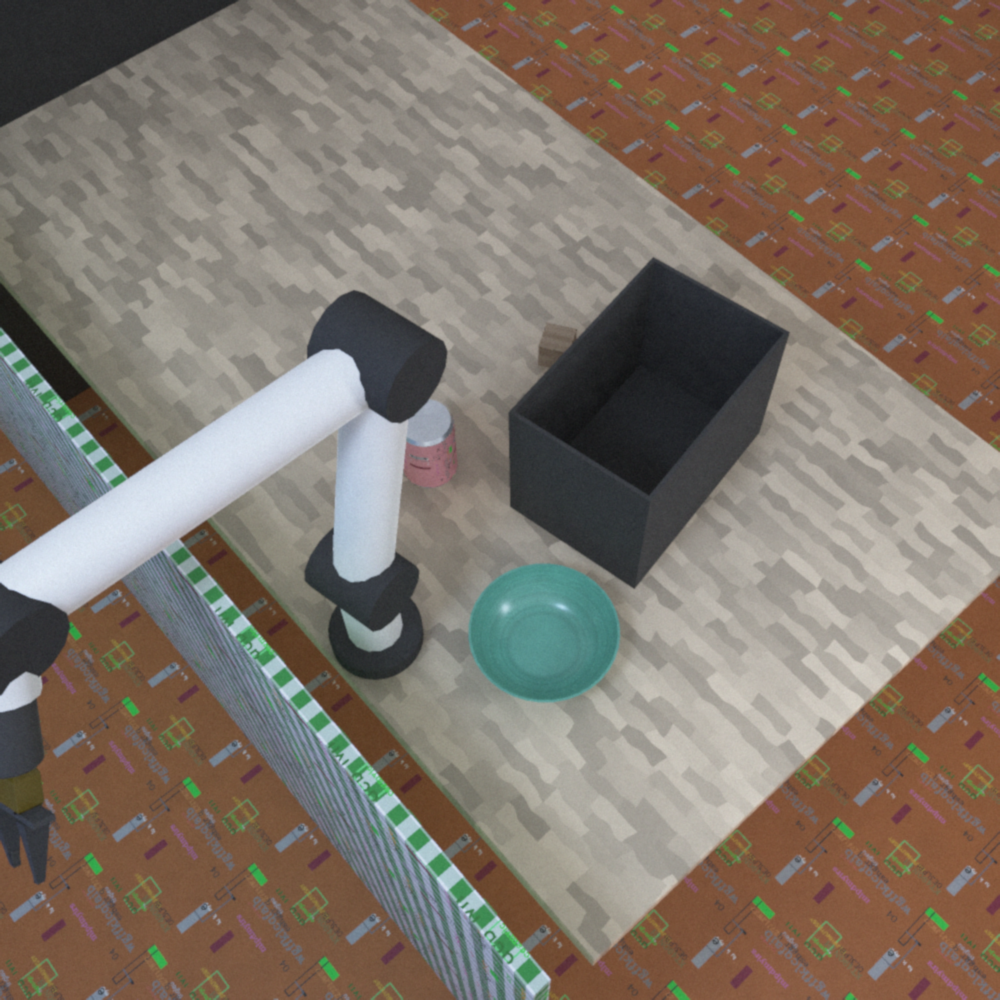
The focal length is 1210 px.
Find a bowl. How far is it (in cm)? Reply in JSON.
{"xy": [544, 633], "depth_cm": 150.0}
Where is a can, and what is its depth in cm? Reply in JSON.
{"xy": [431, 446], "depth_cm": 152.5}
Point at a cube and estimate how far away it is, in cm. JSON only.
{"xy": [554, 343], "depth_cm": 168.0}
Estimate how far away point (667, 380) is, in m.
1.69
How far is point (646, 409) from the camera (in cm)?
167.1
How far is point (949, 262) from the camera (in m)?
2.67
